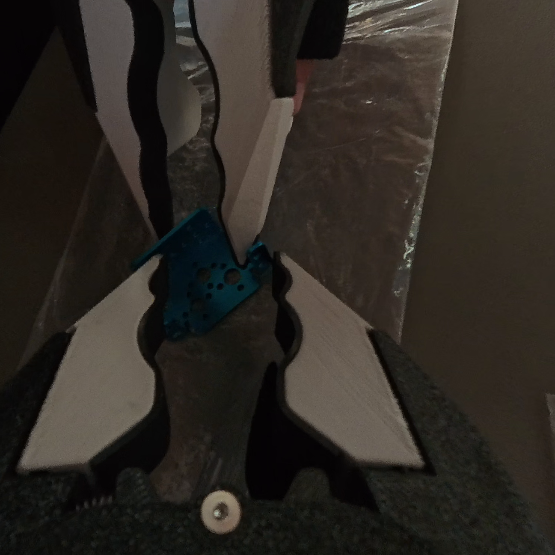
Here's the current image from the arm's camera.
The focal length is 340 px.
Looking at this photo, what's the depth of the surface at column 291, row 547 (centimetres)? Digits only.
4.7

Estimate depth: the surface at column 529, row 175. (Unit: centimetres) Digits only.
15.4

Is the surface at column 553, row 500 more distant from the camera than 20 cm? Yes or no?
No.

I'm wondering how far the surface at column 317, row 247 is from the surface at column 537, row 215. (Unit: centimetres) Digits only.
8.1

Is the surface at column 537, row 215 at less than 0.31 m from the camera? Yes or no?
Yes.

